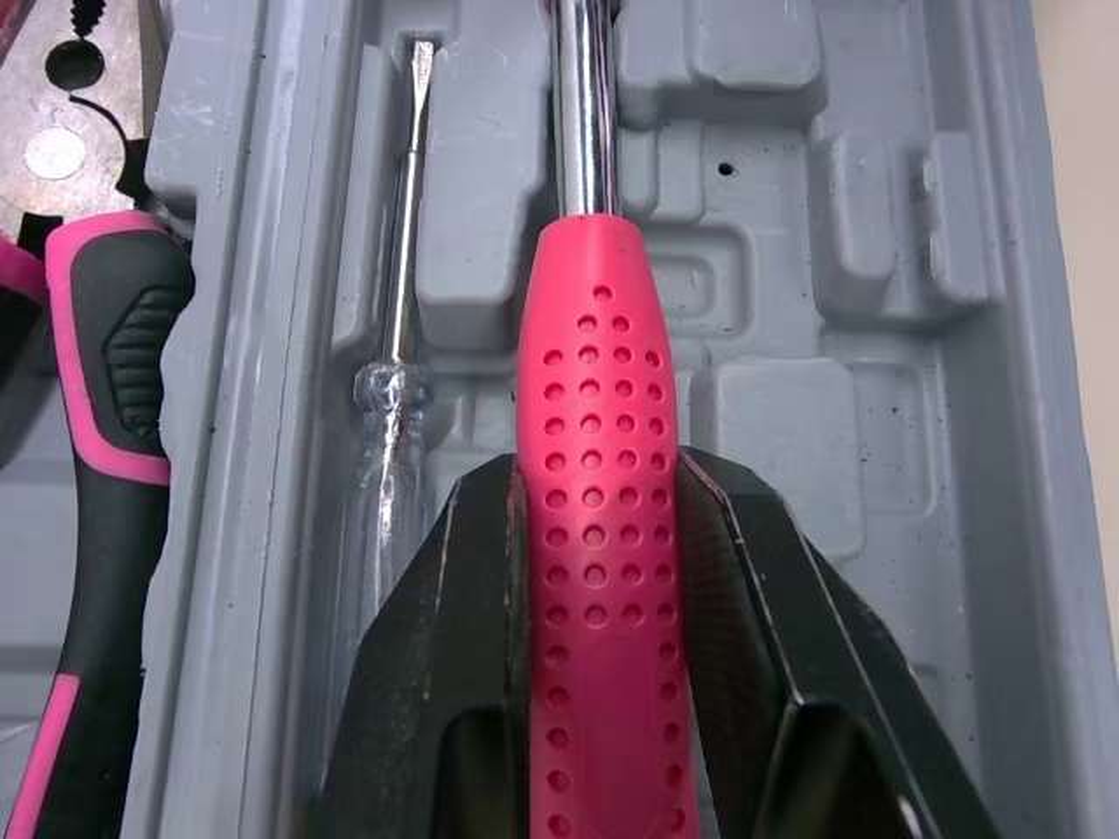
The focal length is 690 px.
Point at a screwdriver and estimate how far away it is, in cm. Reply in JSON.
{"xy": [597, 394], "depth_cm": 9.0}
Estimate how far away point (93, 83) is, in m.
0.111
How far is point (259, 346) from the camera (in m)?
0.099
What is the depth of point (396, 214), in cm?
11.1
